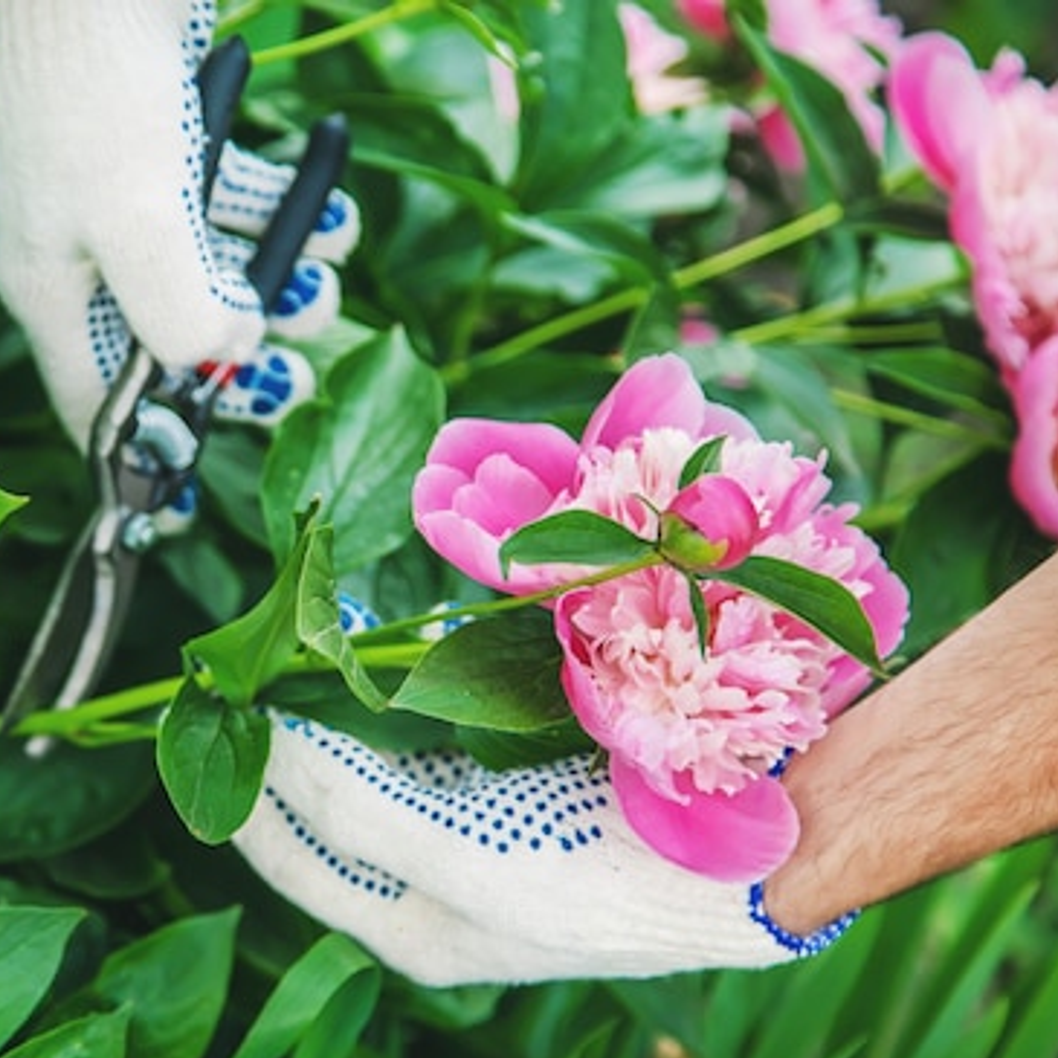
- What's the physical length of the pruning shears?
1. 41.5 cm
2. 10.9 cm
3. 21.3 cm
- 3
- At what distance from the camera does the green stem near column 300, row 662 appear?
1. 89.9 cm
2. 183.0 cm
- 1
